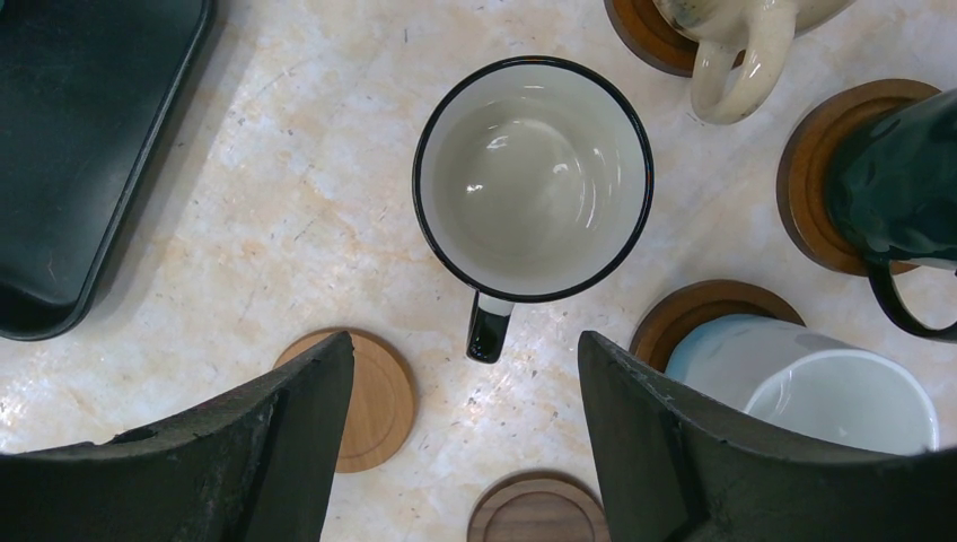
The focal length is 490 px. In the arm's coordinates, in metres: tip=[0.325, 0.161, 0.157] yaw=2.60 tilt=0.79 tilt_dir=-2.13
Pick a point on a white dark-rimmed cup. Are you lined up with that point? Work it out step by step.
White dark-rimmed cup: at (533, 166)
Where the gripper would land if lowered vertically: (466, 314)
Offset right in the picture: about 0.037 m
Offset up in the picture: about 0.072 m
Picture right, in the arm's axes = (cos(yaw), sin(yaw)) = (cos(2.60), sin(2.60)) = (-0.857, 0.516)
Picture up, in the arm's axes = (-sin(yaw), cos(yaw)) = (-0.516, -0.857)
Move = offset right * picture right + offset up * picture up = 0.037 * (-0.857, 0.516) + 0.072 * (-0.516, -0.857) = (-0.069, -0.043) m
Goal = tip + move = (0.325, 0.161) + (-0.069, -0.043) = (0.256, 0.118) m
Length of the move = sqrt((-0.069)^2 + (-0.043)^2) = 0.081 m
Lined up (within 0.02 m)? 0.081 >= 0.02, so no
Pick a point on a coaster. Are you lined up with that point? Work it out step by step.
Coaster: at (380, 417)
Where the gripper would land if lowered vertically: (466, 314)
Offset right in the picture: about -0.051 m
Offset up in the picture: about -0.076 m
Picture right, in the arm's axes = (cos(yaw), sin(yaw)) = (cos(2.60), sin(2.60)) = (-0.857, 0.516)
Picture up, in the arm's axes = (-sin(yaw), cos(yaw)) = (-0.516, -0.857)
Move = offset right * picture right + offset up * picture up = -0.051 * (-0.857, 0.516) + (-0.076) * (-0.516, -0.857) = (0.083, 0.039) m
Goal = tip + move = (0.325, 0.161) + (0.083, 0.039) = (0.408, 0.200) m
Length of the move = sqrt(0.083^2 + 0.039^2) = 0.092 m
Lined up (within 0.02 m)? 0.092 >= 0.02, so no
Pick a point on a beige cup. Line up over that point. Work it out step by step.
Beige cup: at (732, 25)
Where the gripper would land if lowered vertically: (466, 314)
Offset right in the picture: about 0.113 m
Offset up in the picture: about 0.123 m
Picture right, in the arm's axes = (cos(yaw), sin(yaw)) = (cos(2.60), sin(2.60)) = (-0.857, 0.516)
Picture up, in the arm's axes = (-sin(yaw), cos(yaw)) = (-0.516, -0.857)
Move = offset right * picture right + offset up * picture up = 0.113 * (-0.857, 0.516) + 0.123 * (-0.516, -0.857) = (-0.160, -0.047) m
Goal = tip + move = (0.325, 0.161) + (-0.160, -0.047) = (0.165, 0.114) m
Length of the move = sqrt((-0.160)^2 + (-0.047)^2) = 0.167 m
Already lined up (within 0.02 m)? 0.167 >= 0.02, so no
